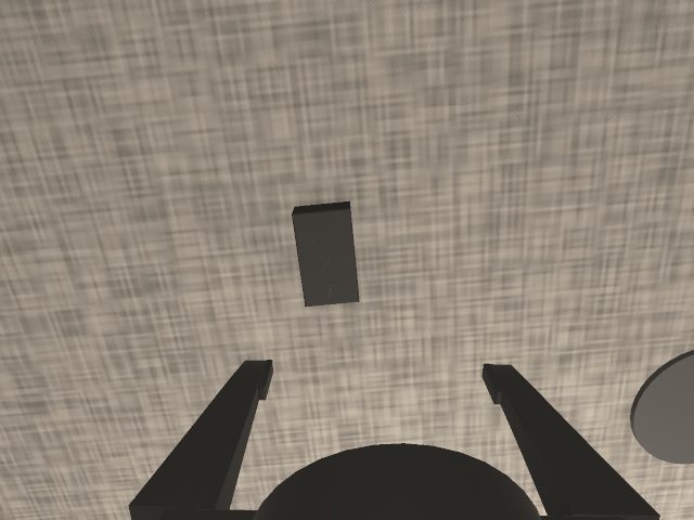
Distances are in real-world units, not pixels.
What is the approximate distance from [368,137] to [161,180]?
0.388 feet

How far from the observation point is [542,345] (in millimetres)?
294

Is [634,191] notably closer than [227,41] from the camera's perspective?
No

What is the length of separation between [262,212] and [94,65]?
11.3cm

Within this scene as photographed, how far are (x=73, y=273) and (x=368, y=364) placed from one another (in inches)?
7.52

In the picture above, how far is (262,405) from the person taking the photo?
0.308 meters

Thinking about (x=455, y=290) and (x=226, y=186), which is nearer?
(x=226, y=186)

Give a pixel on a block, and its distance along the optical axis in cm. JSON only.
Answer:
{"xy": [325, 254], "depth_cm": 25.1}

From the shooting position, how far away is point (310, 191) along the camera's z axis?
256 mm

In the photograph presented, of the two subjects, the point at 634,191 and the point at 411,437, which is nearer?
the point at 634,191

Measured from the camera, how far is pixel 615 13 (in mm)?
226

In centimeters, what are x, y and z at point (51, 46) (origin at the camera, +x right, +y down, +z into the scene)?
(-15.0, -10.8, 22.8)

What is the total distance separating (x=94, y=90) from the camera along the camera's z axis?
23.6 centimetres

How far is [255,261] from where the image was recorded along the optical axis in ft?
0.888

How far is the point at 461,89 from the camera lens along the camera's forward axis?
0.780 ft

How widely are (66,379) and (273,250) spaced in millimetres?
168

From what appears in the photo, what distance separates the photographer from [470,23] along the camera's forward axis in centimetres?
22.7

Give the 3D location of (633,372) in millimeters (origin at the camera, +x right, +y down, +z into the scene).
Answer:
(192, 75, 302)
